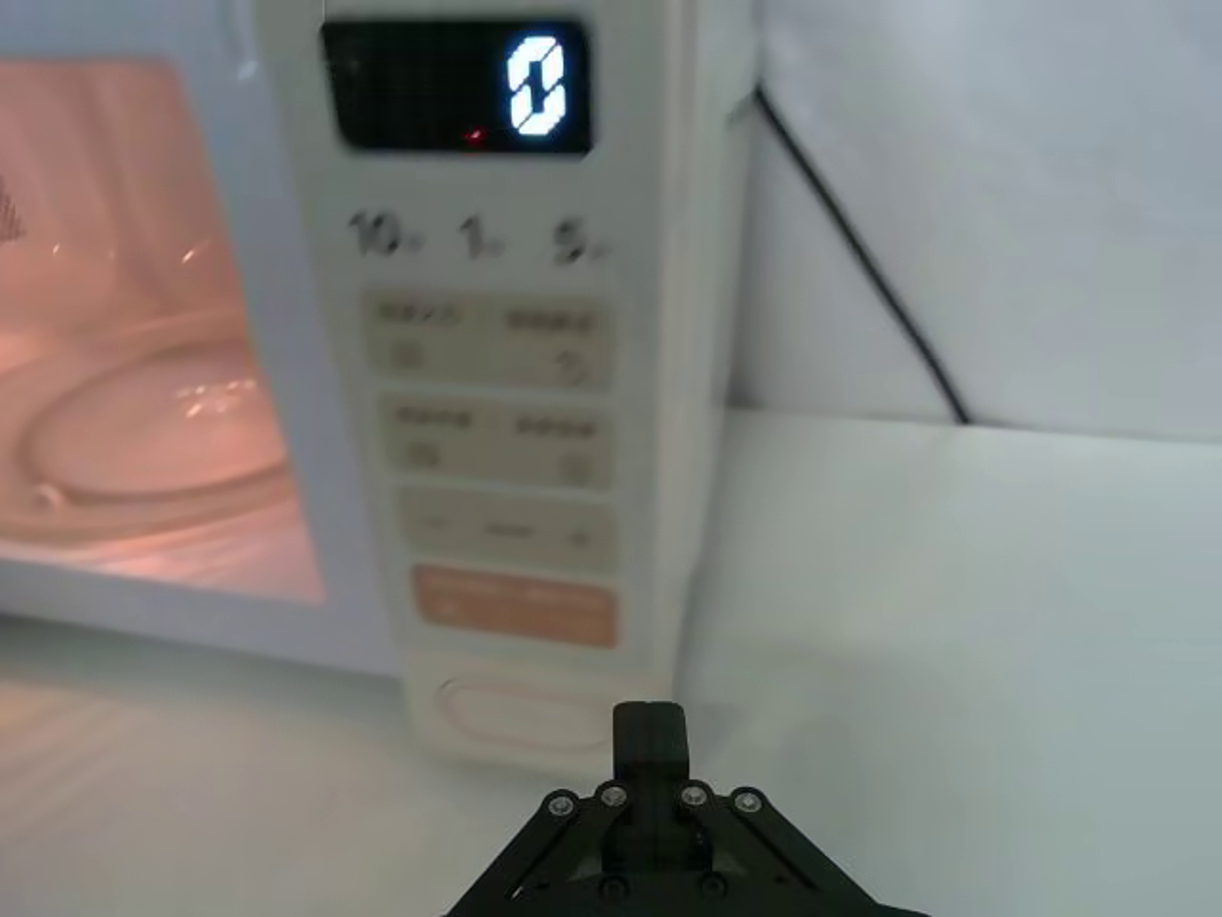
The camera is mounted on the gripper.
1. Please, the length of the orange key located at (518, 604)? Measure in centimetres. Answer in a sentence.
It's about 5.9 cm long.
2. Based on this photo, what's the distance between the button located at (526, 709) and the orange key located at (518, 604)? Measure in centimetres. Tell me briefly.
approx 4.3 cm
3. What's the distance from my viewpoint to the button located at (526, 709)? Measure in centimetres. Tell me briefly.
Approximately 23.1 cm.
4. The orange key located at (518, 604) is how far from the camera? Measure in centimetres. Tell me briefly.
Looks like 20.8 cm.
